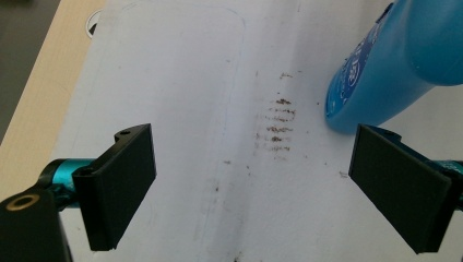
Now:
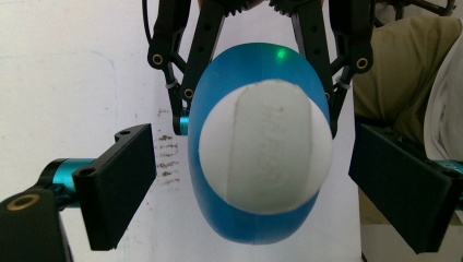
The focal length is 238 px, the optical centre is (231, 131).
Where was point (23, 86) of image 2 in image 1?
[153, 27]
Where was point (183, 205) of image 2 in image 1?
[288, 179]
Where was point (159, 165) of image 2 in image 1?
[271, 128]
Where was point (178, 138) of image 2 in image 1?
[297, 104]
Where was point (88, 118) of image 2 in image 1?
[207, 66]
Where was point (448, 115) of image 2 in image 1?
out of view
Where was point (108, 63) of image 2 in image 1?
[240, 21]
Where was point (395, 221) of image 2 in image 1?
on the gripper
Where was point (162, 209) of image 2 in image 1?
[262, 177]
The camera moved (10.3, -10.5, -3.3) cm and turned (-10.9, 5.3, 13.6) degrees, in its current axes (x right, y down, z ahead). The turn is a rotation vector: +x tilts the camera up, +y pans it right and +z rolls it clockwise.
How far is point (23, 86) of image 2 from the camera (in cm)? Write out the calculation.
In image 1: (153, 27)
Lens distortion: small
Corrected for the turn = (153, 27) rotated by (10.9, -5.3, -13.6) degrees = (86, -10)
Disparity in y = -10 − 86 = -96 px
Pixels from centre = -10 − 131 = -141 px
Depth = (focal length × move down − pixels from centre × move ahead) ÷ disparity = (238 × (-10.5) − (-141) × (-3.3)) ÷ (-96) = (-2499 − 465.3) ÷ (-96) = -2964.3 ÷ (-96) = 30.9 cm
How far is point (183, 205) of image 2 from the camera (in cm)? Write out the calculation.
In image 1: (288, 179)
Lens distortion: small
Corrected for the turn = (288, 179) rotated by (10.9, -5.3, -13.6) degrees = (269, 121)
Disparity in x = 269 − 183 = 86 px
Pixels from centre = 269 − 231 = 38 px
Depth = (focal length × move right − pixels from centre × move ahead) ÷ disparity = (238 × 10.3 − 38 × (-3.3)) ÷ 86 = (2451.4 − (-125.4)) ÷ 86 = 2576.8 ÷ 86 = 30.0 cm
